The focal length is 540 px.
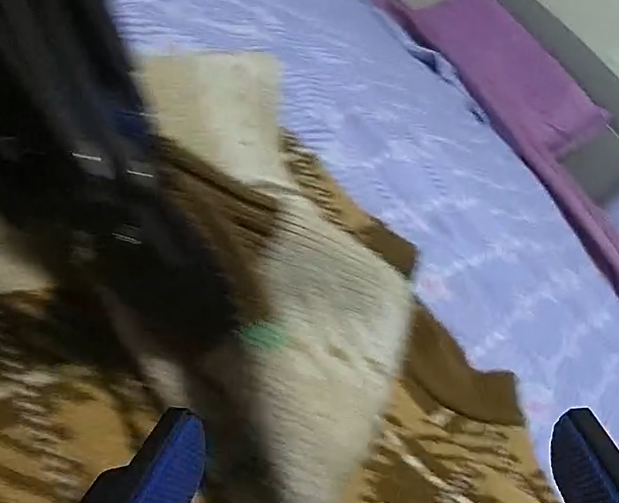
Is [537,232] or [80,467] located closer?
[80,467]

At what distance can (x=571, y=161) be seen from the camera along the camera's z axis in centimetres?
158.3

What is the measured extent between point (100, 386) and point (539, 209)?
69.7 centimetres

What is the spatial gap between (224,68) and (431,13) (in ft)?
5.718

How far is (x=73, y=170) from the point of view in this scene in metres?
0.085

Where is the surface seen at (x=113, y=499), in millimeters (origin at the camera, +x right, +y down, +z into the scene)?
(-34, 41, 80)

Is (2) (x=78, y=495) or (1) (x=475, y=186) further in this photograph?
(1) (x=475, y=186)

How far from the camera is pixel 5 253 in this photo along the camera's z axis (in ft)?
0.502

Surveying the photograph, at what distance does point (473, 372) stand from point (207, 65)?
0.695 ft

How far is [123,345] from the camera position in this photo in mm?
164

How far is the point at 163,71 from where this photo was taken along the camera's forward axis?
0.236m

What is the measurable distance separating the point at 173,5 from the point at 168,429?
1.152ft

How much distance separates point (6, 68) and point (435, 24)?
188.7 centimetres

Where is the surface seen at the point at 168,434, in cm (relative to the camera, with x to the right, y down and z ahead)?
(-2.8, 3.6, 10.0)

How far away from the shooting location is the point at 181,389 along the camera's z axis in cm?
15.3

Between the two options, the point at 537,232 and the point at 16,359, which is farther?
the point at 537,232

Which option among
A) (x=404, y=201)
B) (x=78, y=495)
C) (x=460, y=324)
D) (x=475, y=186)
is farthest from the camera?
(x=475, y=186)

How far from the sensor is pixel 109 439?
0.464 ft

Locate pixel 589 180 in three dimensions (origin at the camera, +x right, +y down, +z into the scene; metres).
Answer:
(0.885, -0.232, 1.562)

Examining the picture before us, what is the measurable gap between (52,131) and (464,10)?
77.85 inches

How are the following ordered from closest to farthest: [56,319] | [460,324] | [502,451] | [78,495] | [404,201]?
[78,495] < [56,319] < [502,451] < [460,324] < [404,201]

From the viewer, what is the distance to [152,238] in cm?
12.0

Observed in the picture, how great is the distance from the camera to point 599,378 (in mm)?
423
